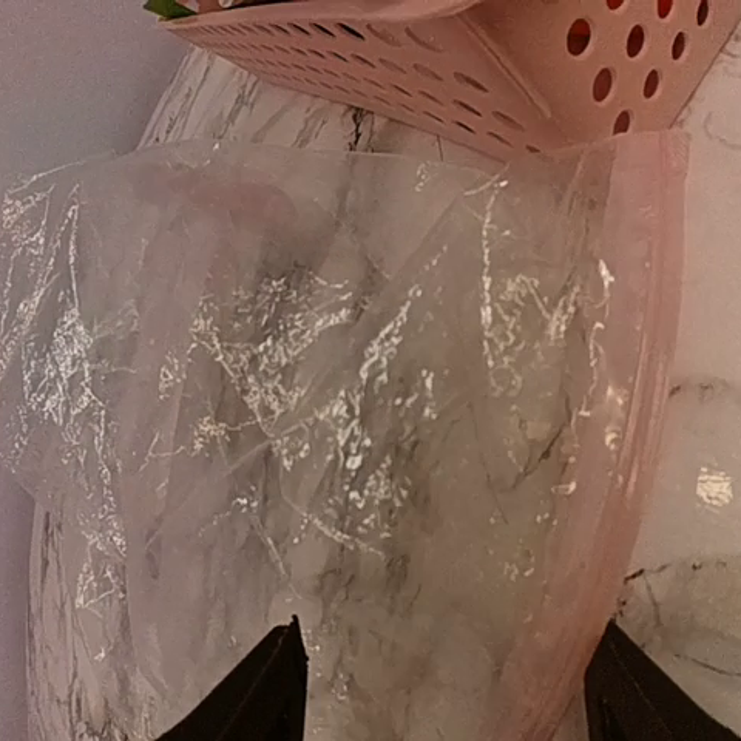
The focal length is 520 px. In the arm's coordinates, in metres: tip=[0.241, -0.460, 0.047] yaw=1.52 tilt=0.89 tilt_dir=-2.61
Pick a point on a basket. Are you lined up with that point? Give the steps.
Basket: at (553, 62)
Spot straight below the gripper: (528, 620)
Offset right in the picture ≈ 0.042 m
Offset up in the picture ≈ 0.106 m
Picture right, in the arm's axes = (cos(yaw), sin(yaw)) = (cos(1.52), sin(1.52)) = (0.051, 0.999)
Picture up, in the arm's axes = (-sin(yaw), cos(yaw)) = (-0.999, 0.051)
Move = offset right × picture right + offset up × picture up = 0.042 × (0.051, 0.999) + 0.106 × (-0.999, 0.051) = (-0.104, 0.047) m
Target = tip + move = (0.241, -0.460) + (-0.104, 0.047) = (0.137, -0.413) m
Length of the move = √((-0.104)² + 0.047²) = 0.114 m
Lined up (within 0.02 m)? 0.114 ≥ 0.02, so no
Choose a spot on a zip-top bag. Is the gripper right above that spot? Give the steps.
Zip-top bag: at (320, 402)
Spot straight below the gripper: (528, 620)
Offset right in the picture ≈ -0.078 m
Offset up in the picture ≈ 0.069 m
Picture right, in the arm's axes = (cos(yaw), sin(yaw)) = (cos(1.52), sin(1.52)) = (0.051, 0.999)
Picture up, in the arm's axes = (-sin(yaw), cos(yaw)) = (-0.999, 0.051)
Move = offset right × picture right + offset up × picture up = -0.078 × (0.051, 0.999) + 0.069 × (-0.999, 0.051) = (-0.073, -0.074) m
Target = tip + move = (0.241, -0.460) + (-0.073, -0.074) = (0.168, -0.534) m
Length of the move = √((-0.073)² + (-0.074)²) = 0.104 m
Lined up (within 0.02 m)? 0.104 ≥ 0.02, so no
